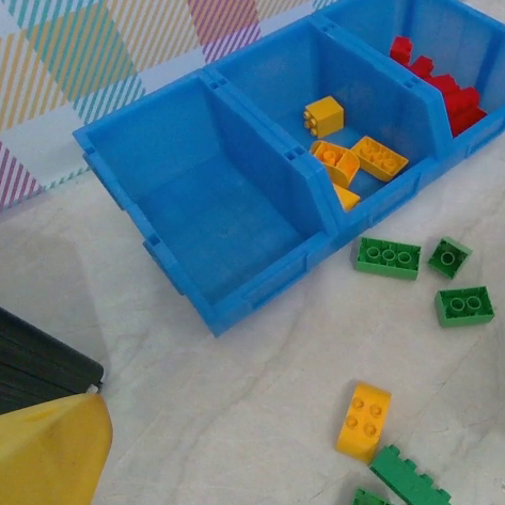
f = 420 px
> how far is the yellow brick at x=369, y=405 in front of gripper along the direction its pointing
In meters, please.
0.200 m
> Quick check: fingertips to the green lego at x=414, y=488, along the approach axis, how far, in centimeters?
13.9 cm
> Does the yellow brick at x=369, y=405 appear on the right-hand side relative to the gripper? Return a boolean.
true
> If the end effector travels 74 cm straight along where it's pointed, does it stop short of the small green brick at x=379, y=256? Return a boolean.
false
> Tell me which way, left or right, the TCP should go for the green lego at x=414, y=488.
right
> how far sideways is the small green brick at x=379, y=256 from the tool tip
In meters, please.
0.066 m to the right
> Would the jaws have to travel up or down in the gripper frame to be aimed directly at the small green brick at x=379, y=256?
down
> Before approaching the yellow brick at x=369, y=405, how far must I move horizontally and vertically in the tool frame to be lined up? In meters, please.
0.047 m to the right, 0.200 m down
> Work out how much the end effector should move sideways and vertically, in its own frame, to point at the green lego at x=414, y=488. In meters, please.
0.075 m to the right, 0.223 m down
